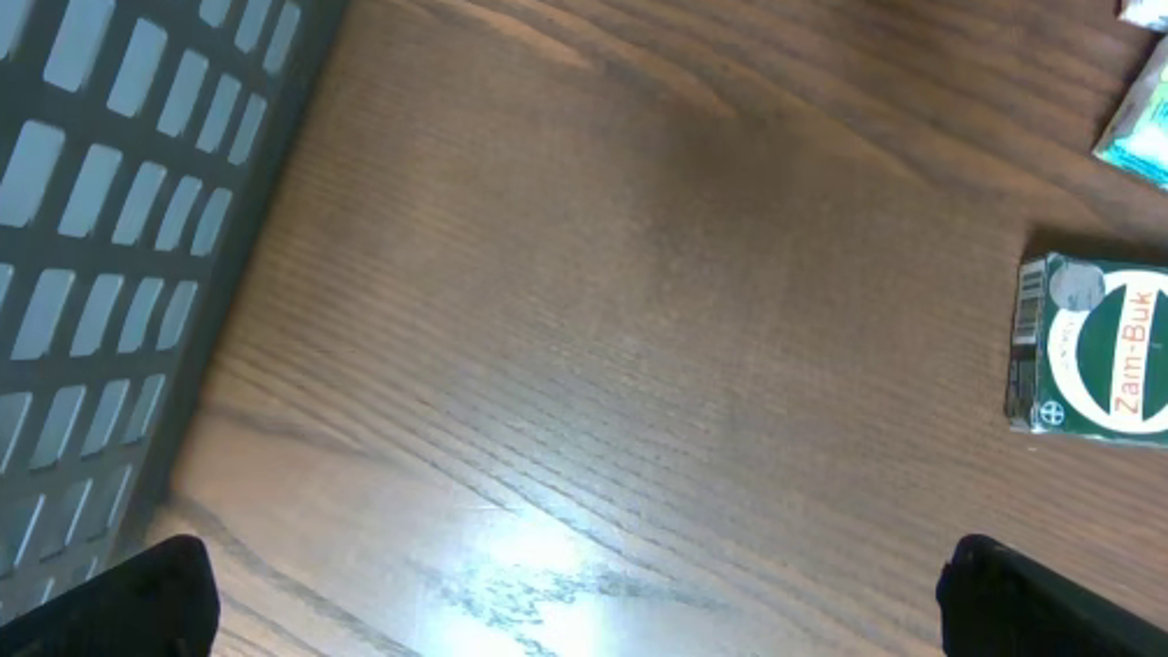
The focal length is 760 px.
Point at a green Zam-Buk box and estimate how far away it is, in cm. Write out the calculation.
Location: (1125, 326)
Endpoints: (1113, 442), (1134, 265)
Size in pixels = √((1134 - 1113)² + (442 - 265)²) = 178 px
Physical size ≈ 6.1 cm
Depth = focal length · physical size / size in pixels = 760 · 6.1 / 178 = 26.0 cm
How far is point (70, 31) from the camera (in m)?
0.176
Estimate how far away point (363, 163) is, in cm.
32.2
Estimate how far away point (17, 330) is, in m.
0.193
